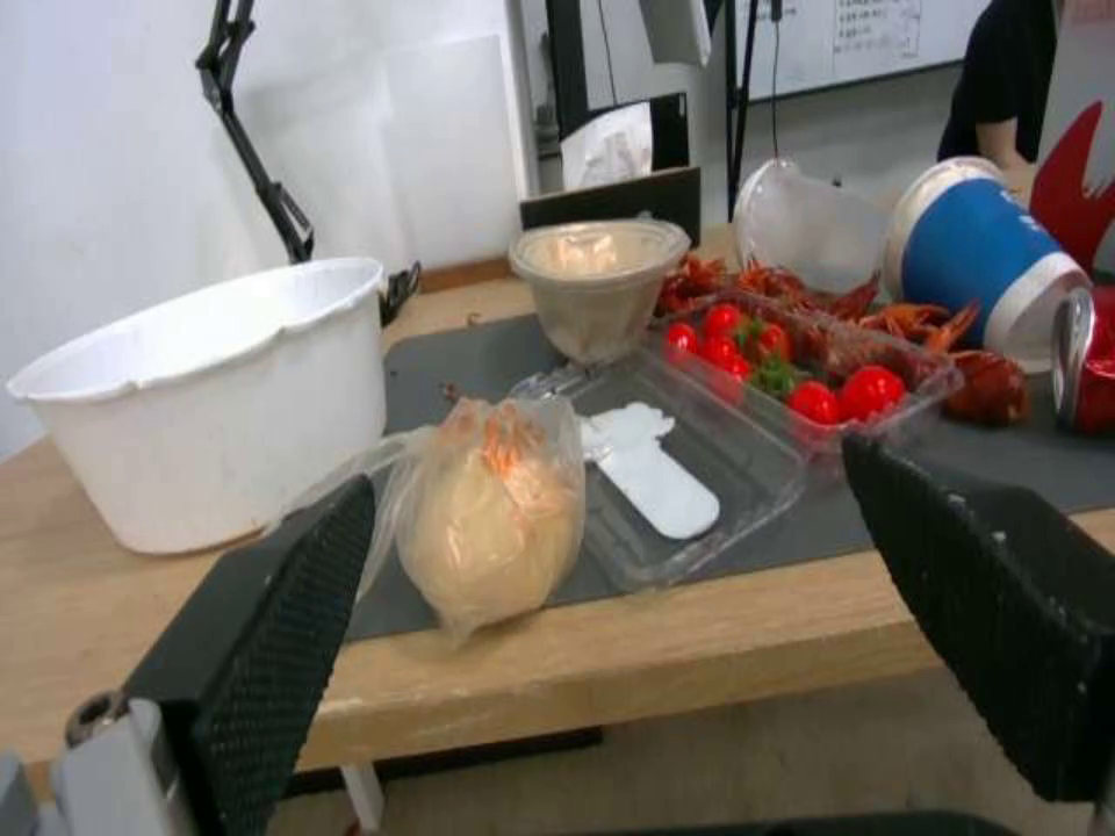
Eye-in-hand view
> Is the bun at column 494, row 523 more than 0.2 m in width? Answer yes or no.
no
